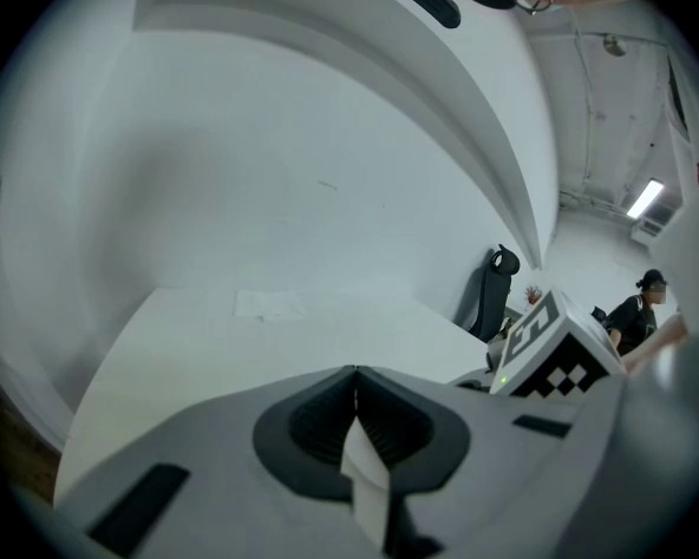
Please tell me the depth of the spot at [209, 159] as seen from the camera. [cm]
24.9 centimeters
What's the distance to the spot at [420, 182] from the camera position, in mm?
496 millimeters
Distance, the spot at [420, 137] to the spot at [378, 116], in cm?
16.4 centimeters
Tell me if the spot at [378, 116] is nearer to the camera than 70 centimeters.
Yes
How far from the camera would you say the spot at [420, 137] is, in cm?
43.2 centimeters
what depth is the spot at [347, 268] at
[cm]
48.9 centimeters
